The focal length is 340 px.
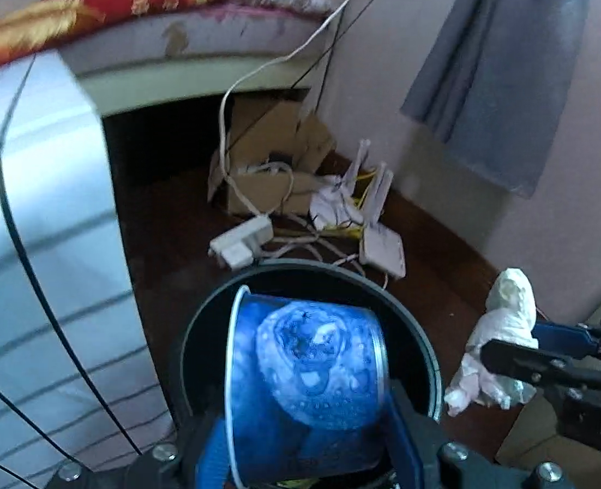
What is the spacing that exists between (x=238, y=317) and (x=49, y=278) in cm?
7.3

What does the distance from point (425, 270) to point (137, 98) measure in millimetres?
765

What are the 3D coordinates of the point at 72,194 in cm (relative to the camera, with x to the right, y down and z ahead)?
(-7.4, -2.0, 9.0)

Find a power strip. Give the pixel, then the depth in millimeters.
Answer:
(241, 242), 649 millimeters

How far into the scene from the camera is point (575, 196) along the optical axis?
1.710 feet

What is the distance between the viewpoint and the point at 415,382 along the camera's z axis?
0.949ft

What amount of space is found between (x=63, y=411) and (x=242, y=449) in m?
0.123

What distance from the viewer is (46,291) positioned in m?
0.097

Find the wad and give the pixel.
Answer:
(506, 320)

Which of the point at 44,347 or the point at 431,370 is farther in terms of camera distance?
the point at 431,370

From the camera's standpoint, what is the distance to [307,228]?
2.577 ft

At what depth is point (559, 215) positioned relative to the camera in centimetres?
56.1

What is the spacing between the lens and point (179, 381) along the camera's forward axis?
228 mm

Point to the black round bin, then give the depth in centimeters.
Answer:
(420, 345), 29.6 centimeters

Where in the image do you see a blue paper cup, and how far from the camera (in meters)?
(305, 384), 0.094 meters

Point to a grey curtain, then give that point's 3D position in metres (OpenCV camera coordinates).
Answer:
(498,57), at (0.322, -0.334, 0.425)

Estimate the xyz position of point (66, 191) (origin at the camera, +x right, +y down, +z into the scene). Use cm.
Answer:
(-7.5, -2.1, 8.8)

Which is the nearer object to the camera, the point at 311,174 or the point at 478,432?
the point at 478,432

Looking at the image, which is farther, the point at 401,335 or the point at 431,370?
the point at 401,335

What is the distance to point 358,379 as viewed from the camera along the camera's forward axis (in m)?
0.098

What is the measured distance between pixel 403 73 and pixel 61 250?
2.795 feet

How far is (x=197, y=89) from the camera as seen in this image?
0.687 meters
